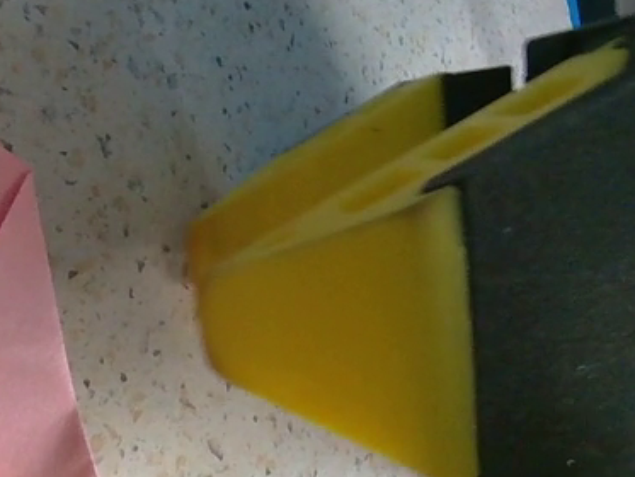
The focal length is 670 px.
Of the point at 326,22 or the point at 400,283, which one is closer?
the point at 400,283

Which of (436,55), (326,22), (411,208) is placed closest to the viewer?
(411,208)

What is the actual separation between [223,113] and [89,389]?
0.237ft

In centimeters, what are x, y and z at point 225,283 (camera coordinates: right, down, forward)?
(-1.3, 0.6, 9.2)

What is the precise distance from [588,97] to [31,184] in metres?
0.086

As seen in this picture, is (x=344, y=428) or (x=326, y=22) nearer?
(x=344, y=428)

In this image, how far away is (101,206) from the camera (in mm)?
123

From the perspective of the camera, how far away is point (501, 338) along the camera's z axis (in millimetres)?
74

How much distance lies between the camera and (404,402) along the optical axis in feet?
0.252

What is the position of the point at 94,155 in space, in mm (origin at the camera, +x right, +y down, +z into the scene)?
(-42, -16, 123)

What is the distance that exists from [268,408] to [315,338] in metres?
0.083

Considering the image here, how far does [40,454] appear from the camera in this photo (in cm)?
10.5

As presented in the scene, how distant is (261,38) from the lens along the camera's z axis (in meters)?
0.172

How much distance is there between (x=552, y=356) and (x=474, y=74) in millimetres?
82

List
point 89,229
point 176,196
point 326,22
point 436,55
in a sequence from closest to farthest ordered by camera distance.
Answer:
point 89,229 → point 176,196 → point 326,22 → point 436,55

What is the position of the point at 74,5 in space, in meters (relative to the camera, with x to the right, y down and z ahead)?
(-0.046, -0.044, 0.123)

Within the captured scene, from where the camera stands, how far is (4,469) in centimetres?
10.0

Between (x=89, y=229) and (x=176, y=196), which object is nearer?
(x=89, y=229)

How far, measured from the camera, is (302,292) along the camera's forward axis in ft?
0.271

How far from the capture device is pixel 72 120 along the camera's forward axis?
0.393ft

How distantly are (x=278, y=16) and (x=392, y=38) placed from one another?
68 mm

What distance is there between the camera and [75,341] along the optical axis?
0.115 meters
